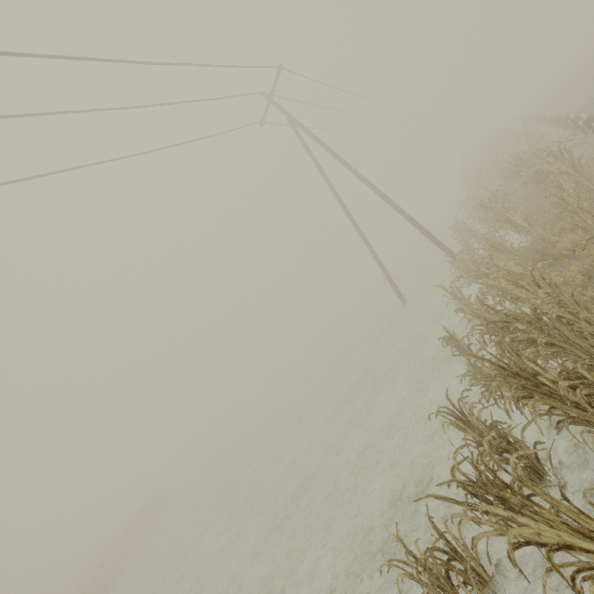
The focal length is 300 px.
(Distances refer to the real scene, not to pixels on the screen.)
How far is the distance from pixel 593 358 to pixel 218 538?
16845 millimetres

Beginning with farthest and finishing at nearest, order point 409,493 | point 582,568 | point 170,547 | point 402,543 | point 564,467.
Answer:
point 170,547, point 409,493, point 564,467, point 402,543, point 582,568

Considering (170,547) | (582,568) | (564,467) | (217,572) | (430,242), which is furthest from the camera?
(430,242)

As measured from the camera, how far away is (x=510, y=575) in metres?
4.08

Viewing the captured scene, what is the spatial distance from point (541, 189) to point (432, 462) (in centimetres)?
973

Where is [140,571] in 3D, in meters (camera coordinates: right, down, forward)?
(-11.02, 19.33, 20.94)

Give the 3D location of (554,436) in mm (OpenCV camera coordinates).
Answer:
(4349, 2359, 5016)

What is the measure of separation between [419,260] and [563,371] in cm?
2234

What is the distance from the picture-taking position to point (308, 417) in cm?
1683

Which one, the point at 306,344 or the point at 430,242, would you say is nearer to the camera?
the point at 430,242

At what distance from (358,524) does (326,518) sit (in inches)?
64.6

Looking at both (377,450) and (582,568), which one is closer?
(582,568)

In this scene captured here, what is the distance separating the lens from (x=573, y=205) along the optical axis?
6.94 metres

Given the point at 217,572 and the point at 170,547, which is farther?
the point at 170,547

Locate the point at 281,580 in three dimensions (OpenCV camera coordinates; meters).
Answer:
(-0.41, 7.68, 8.05)

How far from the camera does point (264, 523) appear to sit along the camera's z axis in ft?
37.6

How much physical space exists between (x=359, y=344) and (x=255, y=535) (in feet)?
38.6

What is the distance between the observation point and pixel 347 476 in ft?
30.4

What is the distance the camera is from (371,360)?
609 inches

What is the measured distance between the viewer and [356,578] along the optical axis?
6.11 m
